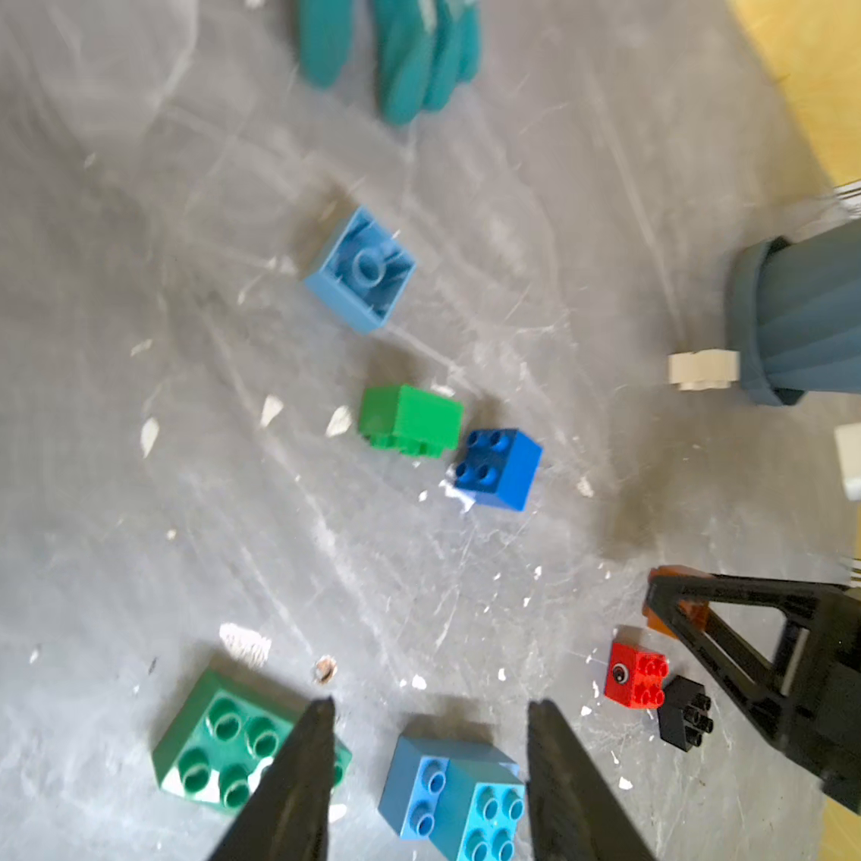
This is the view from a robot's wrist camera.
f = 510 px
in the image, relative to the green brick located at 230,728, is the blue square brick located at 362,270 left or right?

Right.

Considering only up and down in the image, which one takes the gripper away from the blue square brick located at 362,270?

Down.

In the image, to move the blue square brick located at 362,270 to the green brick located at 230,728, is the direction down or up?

Down.

